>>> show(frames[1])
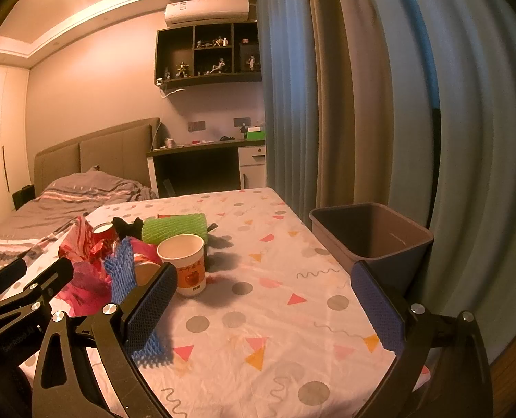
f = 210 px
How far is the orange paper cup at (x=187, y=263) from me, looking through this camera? 27.6 cm
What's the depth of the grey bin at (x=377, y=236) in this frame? 52.4 cm
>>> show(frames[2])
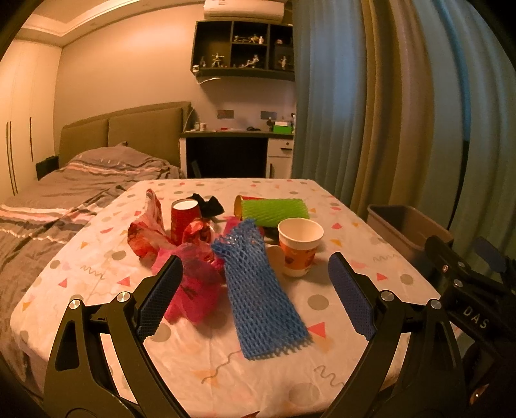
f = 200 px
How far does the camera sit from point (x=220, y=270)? 26.0 cm
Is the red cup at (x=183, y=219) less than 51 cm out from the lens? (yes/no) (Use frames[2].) Yes
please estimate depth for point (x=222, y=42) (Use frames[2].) 147.2 cm
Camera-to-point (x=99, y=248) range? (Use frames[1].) 28.1 cm
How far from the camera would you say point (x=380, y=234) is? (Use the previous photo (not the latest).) 51.4 cm
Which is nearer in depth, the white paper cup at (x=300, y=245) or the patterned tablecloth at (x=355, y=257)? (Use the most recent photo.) The white paper cup
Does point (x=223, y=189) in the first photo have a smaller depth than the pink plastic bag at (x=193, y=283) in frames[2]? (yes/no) No
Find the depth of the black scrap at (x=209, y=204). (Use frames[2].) 43.6 cm
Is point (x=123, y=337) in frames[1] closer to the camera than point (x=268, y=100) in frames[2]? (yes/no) Yes
